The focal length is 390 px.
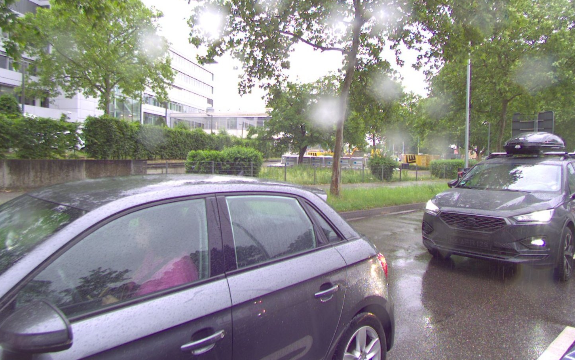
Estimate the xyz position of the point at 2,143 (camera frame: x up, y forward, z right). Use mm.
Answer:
(1357, 14425, -10987)

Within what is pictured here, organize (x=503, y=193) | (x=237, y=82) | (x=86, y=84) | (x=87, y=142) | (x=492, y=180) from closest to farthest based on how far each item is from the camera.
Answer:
1. (x=503, y=193)
2. (x=492, y=180)
3. (x=237, y=82)
4. (x=87, y=142)
5. (x=86, y=84)

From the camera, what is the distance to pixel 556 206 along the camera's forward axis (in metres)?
5.32

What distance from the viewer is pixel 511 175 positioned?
750 cm

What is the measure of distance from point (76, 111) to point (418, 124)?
42.8 metres

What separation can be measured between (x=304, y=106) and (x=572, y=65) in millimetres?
19996

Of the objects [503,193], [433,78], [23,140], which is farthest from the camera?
[433,78]

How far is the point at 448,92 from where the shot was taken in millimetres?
24083

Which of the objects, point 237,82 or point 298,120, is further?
point 298,120

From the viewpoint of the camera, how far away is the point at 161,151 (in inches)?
882

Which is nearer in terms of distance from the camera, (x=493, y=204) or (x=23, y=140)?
(x=493, y=204)

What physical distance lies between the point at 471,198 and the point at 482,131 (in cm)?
4544

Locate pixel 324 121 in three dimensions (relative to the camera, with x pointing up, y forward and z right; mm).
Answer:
(4834, 33835, 3140)

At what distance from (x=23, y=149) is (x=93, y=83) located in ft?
53.4

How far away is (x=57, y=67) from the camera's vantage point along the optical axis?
1103 inches

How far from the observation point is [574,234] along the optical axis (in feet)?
18.1

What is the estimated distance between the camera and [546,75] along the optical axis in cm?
2070

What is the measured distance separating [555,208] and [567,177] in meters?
1.01

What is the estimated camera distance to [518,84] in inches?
965

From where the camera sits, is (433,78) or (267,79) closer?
(267,79)

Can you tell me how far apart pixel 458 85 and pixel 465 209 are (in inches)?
855

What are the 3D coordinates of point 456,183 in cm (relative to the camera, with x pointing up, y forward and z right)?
(-5, 721, 298)

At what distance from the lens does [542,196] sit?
5.53 m
